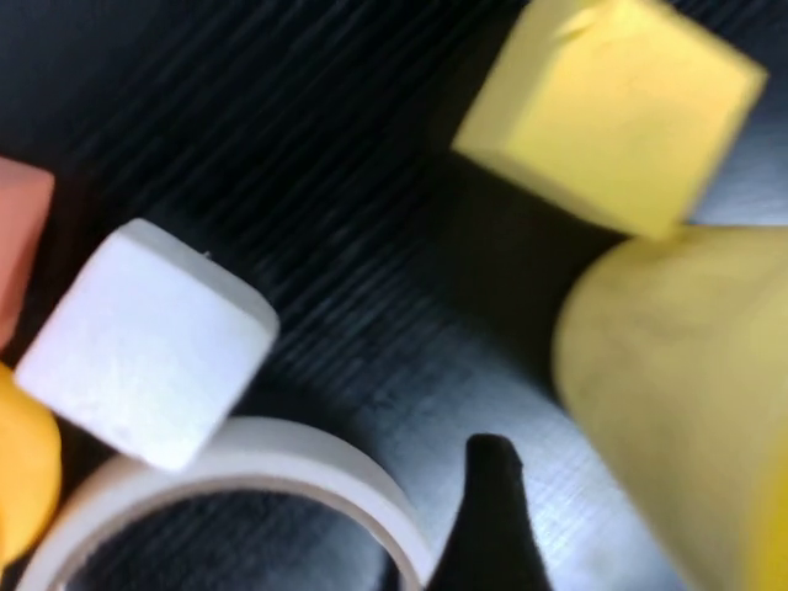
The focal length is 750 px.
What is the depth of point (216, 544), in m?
0.188
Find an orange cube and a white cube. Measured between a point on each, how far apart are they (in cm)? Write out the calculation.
Orange cube: pixel (26, 185), depth ≈ 14.8 cm
White cube: pixel (156, 339), depth ≈ 15.3 cm
Gap across the image ≈ 3.9 cm
Depth gap = 15.3 − 14.8 = 0.5 cm
Distance = √(gap across the image² + depth gap²) = √(3.9² + 0.5²) = 3.9 cm
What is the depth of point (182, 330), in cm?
15.3
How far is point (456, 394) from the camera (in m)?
0.194
